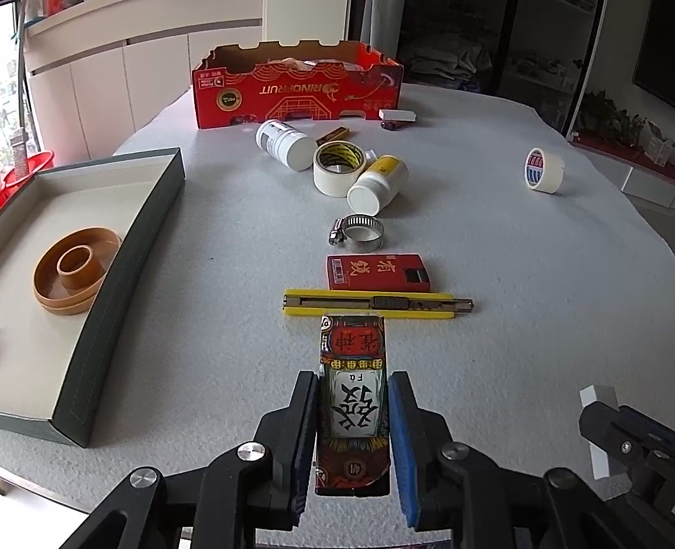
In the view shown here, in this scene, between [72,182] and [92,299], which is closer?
[92,299]

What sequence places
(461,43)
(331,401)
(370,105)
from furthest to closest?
(461,43)
(370,105)
(331,401)

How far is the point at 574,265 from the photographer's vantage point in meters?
0.28

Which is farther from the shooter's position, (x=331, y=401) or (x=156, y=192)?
(x=156, y=192)

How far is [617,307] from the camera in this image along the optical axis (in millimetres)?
248

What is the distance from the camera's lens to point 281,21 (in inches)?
35.47

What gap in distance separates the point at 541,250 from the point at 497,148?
0.775 feet

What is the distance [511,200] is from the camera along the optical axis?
1.167 feet

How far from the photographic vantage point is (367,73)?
0.44 metres

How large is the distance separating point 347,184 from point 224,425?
226 mm

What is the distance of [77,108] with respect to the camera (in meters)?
1.13

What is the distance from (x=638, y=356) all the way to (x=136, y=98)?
1598 millimetres

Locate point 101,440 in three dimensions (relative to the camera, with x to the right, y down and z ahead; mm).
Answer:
(-132, 89, 151)

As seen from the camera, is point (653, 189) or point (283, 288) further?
point (653, 189)

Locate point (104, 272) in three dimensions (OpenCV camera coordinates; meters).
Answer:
(-0.180, -0.004, 0.237)

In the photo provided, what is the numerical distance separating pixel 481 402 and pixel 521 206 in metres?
0.25

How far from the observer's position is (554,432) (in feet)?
0.56

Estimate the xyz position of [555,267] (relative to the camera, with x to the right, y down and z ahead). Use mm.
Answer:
(195, -9, 280)

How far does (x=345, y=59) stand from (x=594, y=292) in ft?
2.00

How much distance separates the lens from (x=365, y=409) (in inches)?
4.39

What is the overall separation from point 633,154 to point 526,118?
166.3 centimetres

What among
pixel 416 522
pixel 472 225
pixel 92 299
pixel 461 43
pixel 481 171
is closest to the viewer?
pixel 416 522

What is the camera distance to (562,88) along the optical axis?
1.31 metres
